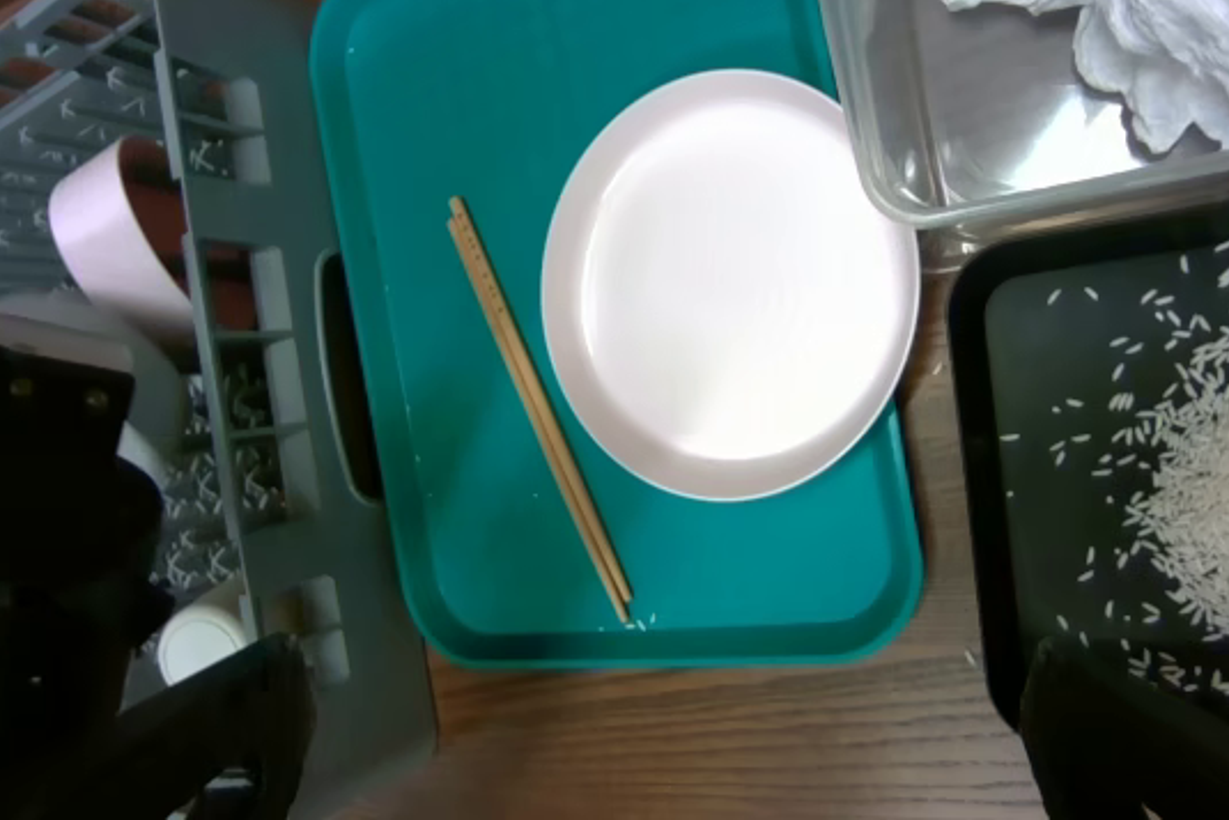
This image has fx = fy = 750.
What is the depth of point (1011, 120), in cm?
28.8
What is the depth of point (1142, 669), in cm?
28.2
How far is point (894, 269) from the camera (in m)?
0.309
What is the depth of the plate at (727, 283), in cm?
34.7
